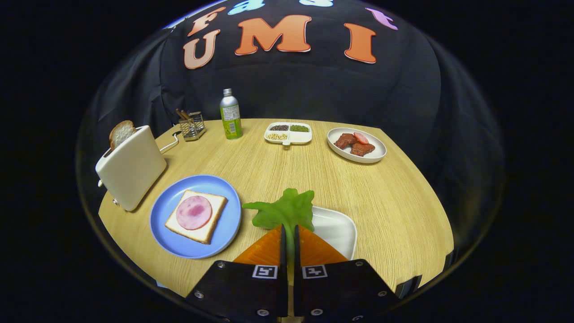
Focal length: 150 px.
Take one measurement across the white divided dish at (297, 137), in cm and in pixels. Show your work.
Real size ≈ 16.4 cm
Opposite edges: (264, 133), (311, 133)
Apparent size = 311 - 264 = 47 px
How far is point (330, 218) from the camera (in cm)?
23.8
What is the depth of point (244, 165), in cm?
36.6
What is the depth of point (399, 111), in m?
0.578
